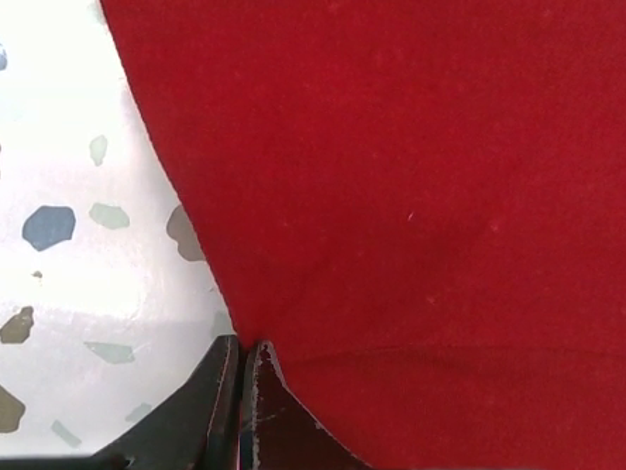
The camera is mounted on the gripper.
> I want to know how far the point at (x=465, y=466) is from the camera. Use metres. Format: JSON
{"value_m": 0.178}
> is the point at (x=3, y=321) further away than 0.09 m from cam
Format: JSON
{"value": true}
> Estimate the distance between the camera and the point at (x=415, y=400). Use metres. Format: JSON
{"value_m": 0.175}
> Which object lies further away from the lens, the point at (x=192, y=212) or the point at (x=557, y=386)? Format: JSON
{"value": "point at (x=557, y=386)"}
